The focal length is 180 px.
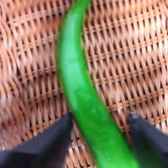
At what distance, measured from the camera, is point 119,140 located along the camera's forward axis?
0.389 feet

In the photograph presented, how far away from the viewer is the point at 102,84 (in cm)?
15.4

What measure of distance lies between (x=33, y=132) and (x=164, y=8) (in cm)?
15.9

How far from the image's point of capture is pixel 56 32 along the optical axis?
6.13 inches

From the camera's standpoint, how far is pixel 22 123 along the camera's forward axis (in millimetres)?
158

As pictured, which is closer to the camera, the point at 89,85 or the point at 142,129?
the point at 142,129

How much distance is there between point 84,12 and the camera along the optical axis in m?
0.141

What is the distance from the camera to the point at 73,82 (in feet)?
0.402

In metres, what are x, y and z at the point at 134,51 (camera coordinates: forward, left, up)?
(0.155, -0.045, 0.029)

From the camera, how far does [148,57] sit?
0.153 metres

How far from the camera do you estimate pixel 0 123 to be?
0.158m

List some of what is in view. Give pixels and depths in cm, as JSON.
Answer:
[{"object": "pepper", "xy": [78, 88], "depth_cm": 12.2}, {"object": "basket", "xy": [160, 65], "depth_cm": 15.2}]

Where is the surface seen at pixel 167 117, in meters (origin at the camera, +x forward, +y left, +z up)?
(0.150, -0.074, -0.030)

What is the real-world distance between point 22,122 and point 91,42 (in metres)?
0.091

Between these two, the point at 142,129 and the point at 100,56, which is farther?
the point at 100,56

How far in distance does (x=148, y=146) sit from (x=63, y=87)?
6.8cm

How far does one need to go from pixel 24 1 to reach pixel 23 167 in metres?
0.139

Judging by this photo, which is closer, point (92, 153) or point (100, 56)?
point (92, 153)
